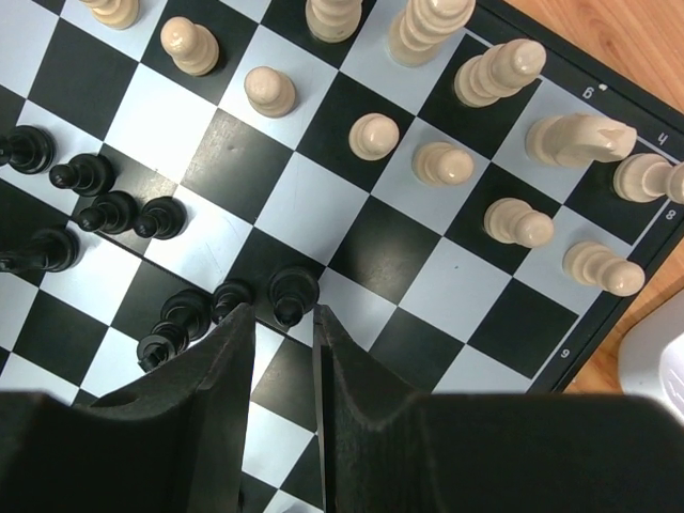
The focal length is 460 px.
1. distance camera the point at column 464, row 84
(in metres) A rough figure will do. Answer in a sentence.
The camera depth at the point at column 464, row 84 is 0.16 metres.
2. What's the length of the vector from the point at column 165, row 371 to the point at column 471, row 68 in metres? A rough figure will do. Answer in a sentence.
Measured in 3D, the distance from the point at column 165, row 371 to the point at column 471, row 68 is 0.13 metres.
3. The point at column 471, row 68 or the point at column 424, row 338: which one is nearer the camera? Answer in a sentence.
Of the point at column 471, row 68 and the point at column 424, row 338, the lower depth value goes to the point at column 471, row 68.
4. Relative to the camera, is the point at column 165, row 371 farther off than the point at column 131, row 27? True or false?
False.
5. Kindly provide the distance between the point at column 464, row 84 and the point at column 131, row 27. (in metres) A rough figure will do. Answer in a sentence.
From the point at column 464, row 84 to the point at column 131, row 27 it is 0.12 metres.
6. i need the depth for the point at column 142, row 113
(in metres) A rough figure will do. Answer in a sentence.
The point at column 142, row 113 is at a depth of 0.16 metres.
7. What is the distance between the camera and the point at column 37, row 230 in metres? A rough figure will do. Answer in a sentence.
The camera sees the point at column 37, row 230 at a depth of 0.17 metres.
